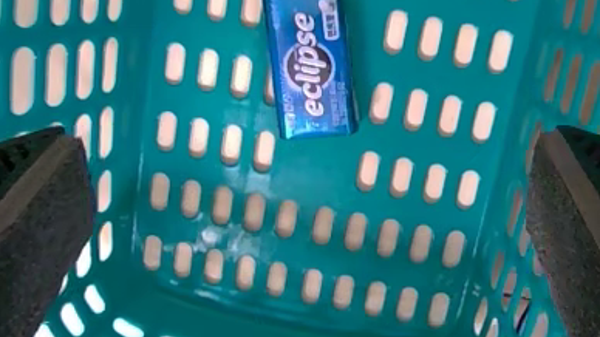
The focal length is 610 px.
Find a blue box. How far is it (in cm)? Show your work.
Pixel: (306, 22)
Opposite edges: (271, 63), (346, 53)
Span in the image = √((346 − 271)² + (63 − 53)²) = 76 px
Actual span ≈ 3.6 cm
Depth = focal length × actual span ÷ span in the image = 610 × 3.6 ÷ 76 = 28.9 cm
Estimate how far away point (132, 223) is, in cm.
33.0
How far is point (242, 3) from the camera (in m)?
0.305
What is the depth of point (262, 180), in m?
0.323
